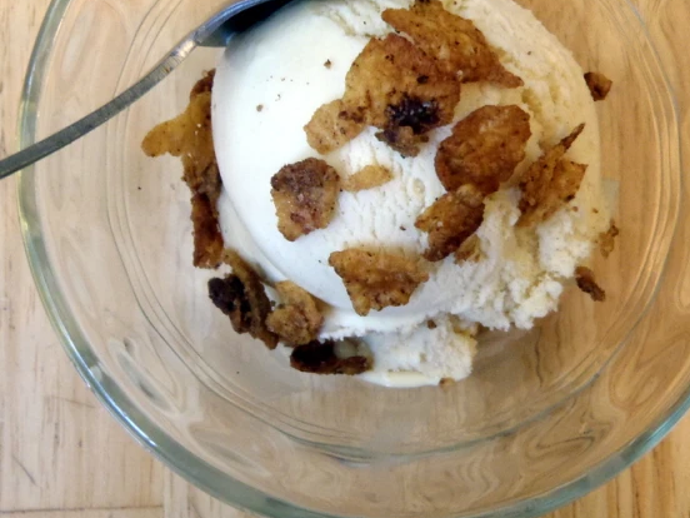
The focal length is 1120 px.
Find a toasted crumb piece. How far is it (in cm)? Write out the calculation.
Location: (194, 168)
Edges: (194, 85), (209, 265)
Size in the image = sqrt((209 - 194)^2 + (265 - 85)^2) = 181 px
Actual size ≈ 3.2 cm
Distance from the camera = focal length * actual size / size in the image = 1120 * 3.2 / 181 = 19.8 cm
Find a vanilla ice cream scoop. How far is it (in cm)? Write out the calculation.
Location: (389, 209)
Edges: (235, 40), (554, 299)
Size in the image = sqrt((554 - 235)^2 + (299 - 40)^2) = 411 px
Actual size ≈ 6.7 cm
Distance from the camera = focal length * actual size / size in the image = 1120 * 6.7 / 411 = 18.3 cm
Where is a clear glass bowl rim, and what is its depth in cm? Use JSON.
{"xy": [193, 461], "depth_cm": 17.9}
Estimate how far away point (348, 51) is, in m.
0.177
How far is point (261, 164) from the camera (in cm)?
17.9
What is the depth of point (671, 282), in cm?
19.7
